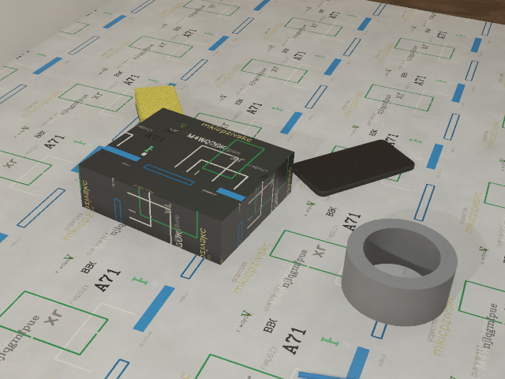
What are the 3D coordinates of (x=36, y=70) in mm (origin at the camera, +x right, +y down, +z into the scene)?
(-330, -181, 1111)

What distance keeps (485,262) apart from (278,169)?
24.5 centimetres

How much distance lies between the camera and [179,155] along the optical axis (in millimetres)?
822

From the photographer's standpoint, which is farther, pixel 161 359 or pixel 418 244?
pixel 418 244

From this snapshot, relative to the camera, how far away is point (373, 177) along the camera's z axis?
0.90m

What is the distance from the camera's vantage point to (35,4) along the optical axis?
3.794 ft

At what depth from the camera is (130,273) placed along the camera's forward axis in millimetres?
743

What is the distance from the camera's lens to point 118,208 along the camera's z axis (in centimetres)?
79.9

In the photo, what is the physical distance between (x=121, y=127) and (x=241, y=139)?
0.21 metres

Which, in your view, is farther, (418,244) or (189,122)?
(189,122)

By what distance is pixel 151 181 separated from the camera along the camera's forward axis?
2.553ft

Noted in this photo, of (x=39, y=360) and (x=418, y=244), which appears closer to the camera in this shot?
(x=39, y=360)

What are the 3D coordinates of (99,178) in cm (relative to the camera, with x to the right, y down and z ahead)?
(-16.6, -1.2, 79.1)

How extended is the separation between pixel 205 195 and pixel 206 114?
0.28 m

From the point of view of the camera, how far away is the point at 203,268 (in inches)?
29.73

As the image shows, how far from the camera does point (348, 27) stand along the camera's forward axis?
130.6cm

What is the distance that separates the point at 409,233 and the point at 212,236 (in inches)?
7.97

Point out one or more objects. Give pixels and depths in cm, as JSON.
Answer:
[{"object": "phone", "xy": [352, 167], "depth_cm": 91.0}]
